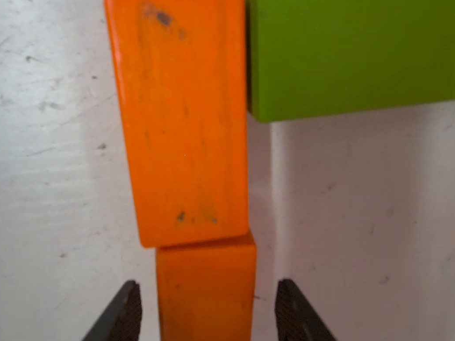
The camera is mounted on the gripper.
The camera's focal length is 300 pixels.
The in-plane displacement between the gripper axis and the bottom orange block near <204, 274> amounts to 0.3 cm to the left and 1.5 cm up.
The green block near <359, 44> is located 8.1 cm from the end effector's fingertips.
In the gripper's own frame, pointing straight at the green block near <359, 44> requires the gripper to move up.
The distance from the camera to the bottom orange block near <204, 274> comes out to 8.4 cm.
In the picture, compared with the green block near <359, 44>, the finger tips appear lower.
